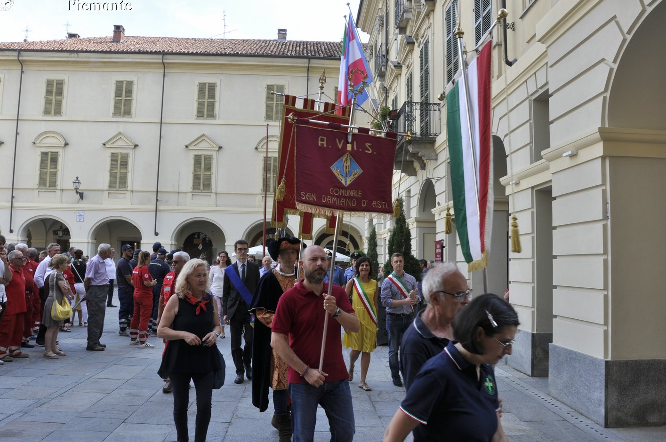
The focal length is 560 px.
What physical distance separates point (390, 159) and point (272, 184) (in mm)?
24823

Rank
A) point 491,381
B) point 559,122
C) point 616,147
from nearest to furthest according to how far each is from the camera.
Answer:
point 491,381 → point 616,147 → point 559,122

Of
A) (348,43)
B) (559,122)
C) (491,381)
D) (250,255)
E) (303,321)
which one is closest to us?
(491,381)

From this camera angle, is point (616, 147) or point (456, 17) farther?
point (456, 17)

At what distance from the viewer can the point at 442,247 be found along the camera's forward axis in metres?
14.4

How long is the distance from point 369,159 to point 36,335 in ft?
34.9

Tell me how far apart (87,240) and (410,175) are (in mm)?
19479

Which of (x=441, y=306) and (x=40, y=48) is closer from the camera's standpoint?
(x=441, y=306)

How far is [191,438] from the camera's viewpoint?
5.59 m

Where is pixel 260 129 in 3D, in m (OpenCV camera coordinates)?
(-3.92, -4.96, 30.56)

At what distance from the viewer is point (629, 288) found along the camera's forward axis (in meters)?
6.18

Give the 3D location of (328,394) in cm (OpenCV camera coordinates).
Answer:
(-3, 126, 409)

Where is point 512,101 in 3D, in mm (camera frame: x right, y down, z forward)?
(3310, -2202, 10280)

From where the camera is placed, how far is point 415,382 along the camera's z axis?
237 cm

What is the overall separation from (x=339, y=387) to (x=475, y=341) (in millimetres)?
1897

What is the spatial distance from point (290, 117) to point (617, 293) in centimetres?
416

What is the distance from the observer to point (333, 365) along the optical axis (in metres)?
4.10

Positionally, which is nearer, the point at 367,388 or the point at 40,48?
the point at 367,388

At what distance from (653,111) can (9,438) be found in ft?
25.0

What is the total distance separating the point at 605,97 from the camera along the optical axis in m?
6.32

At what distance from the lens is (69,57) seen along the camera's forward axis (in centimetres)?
3043

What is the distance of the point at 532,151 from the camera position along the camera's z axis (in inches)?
364

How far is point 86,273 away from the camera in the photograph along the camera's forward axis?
1075 cm
